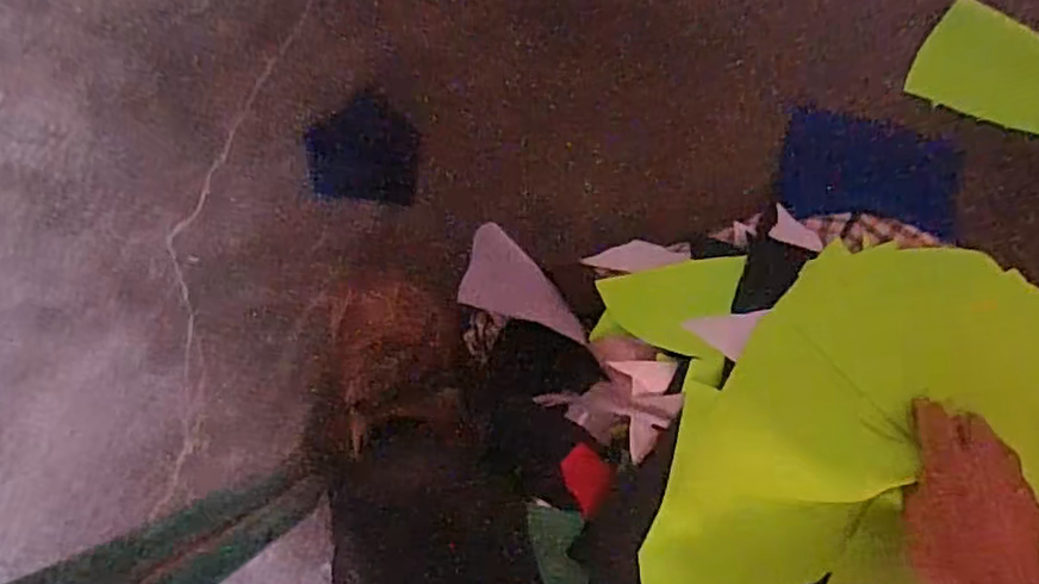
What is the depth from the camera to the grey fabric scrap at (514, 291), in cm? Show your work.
Edge pixels: (457, 292), (587, 335)
Real size across the line of sight ≈ 9.6 cm
Size in pixels = √((587 - 457)² + (335 - 292)²) = 137 px
Focal length ≈ 750 px
Depth = focal length × real size / size in pixels = 750 × 9.6 / 137 = 52.6 cm
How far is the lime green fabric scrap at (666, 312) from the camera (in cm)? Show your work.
Edge pixels: (595, 284), (738, 284)
Real size across the line of sight ≈ 9.7 cm
Size in pixels = 738 - 595 = 143 px
Depth = focal length × real size / size in pixels = 750 × 9.7 / 143 = 50.9 cm
